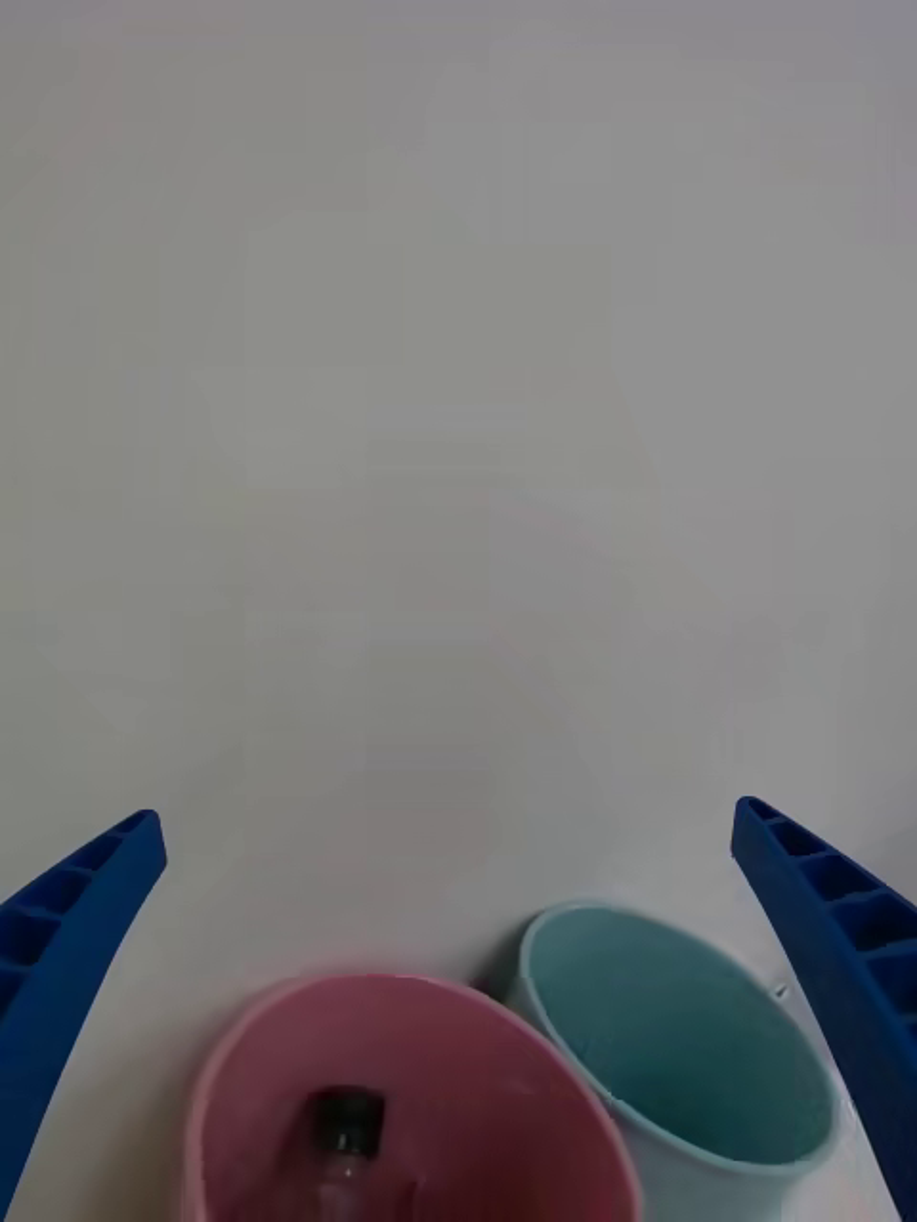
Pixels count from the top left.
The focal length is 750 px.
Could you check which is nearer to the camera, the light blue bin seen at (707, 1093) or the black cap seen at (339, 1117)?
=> the black cap
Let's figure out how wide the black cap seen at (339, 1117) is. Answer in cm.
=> approximately 3.0 centimeters
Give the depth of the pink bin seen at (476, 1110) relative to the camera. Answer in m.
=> approximately 0.334 meters
